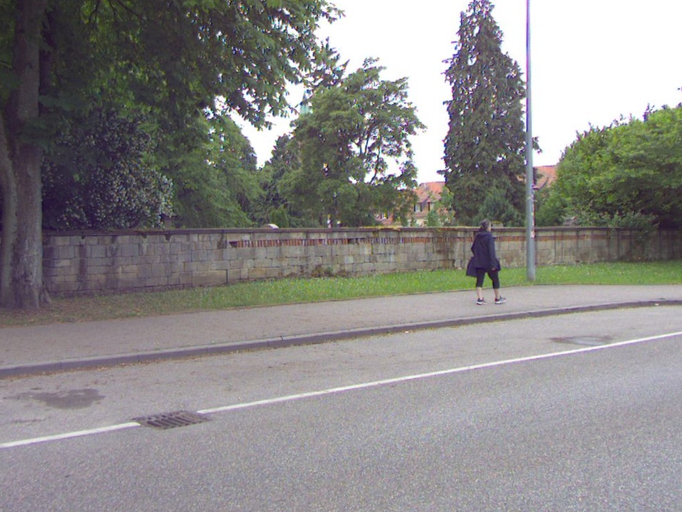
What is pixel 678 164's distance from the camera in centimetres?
2705

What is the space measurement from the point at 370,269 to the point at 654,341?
33.3 feet

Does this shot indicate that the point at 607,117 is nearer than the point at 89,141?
No

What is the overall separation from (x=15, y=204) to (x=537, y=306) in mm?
9760

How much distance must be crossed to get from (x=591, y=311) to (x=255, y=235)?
297 inches

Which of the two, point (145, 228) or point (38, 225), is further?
point (145, 228)

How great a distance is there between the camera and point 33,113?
10947mm

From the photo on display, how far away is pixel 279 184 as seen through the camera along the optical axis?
5992 centimetres

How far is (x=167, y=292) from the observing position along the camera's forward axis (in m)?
13.6

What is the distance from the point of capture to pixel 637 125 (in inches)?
1130

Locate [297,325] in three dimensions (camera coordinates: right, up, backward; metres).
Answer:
(-0.67, -0.98, -10.47)

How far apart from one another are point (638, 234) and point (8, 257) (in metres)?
25.7

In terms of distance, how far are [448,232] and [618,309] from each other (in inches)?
346

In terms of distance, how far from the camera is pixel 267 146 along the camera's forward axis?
2817 inches

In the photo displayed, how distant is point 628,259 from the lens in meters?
26.6

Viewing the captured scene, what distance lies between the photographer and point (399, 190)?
6388 centimetres

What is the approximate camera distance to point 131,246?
14876 mm

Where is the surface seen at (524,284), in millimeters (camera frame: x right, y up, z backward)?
(4132, -604, -17410)

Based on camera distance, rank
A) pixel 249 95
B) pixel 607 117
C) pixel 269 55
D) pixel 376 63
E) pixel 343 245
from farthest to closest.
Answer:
pixel 376 63
pixel 607 117
pixel 343 245
pixel 249 95
pixel 269 55

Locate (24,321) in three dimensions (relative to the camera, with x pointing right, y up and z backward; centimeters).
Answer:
(-472, -98, -996)

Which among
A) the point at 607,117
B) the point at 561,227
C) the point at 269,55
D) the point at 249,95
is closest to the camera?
the point at 269,55

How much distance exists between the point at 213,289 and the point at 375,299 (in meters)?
3.25

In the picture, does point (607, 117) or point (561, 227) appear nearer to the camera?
point (561, 227)
